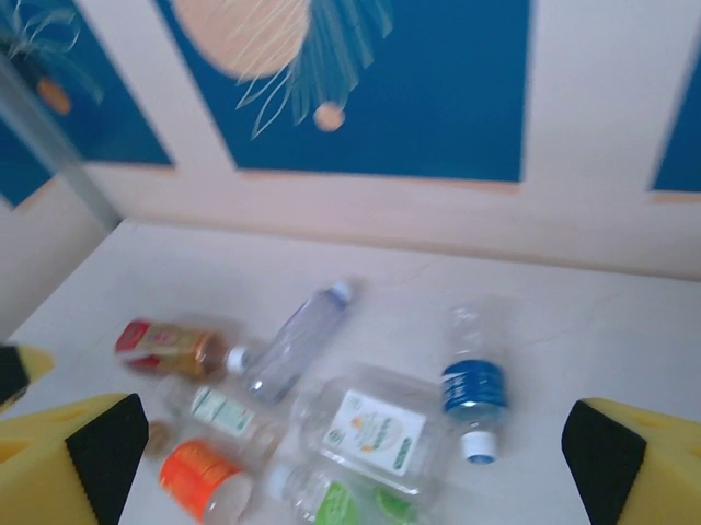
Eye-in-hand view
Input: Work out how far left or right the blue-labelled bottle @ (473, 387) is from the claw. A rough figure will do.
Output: Estimate: 12 centimetres to the right.
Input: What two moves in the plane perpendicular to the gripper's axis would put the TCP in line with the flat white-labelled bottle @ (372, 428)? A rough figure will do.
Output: Move 2 centimetres to the right and 26 centimetres down.
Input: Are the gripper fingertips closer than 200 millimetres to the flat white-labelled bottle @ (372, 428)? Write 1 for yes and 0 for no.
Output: 0
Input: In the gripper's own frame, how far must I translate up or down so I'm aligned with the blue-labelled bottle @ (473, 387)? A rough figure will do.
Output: The up/down offset of the blue-labelled bottle @ (473, 387) from the tool axis, in the end effector's frame, is 22 centimetres down.
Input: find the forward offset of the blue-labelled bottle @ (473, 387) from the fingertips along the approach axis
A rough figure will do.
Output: It's 25 centimetres.
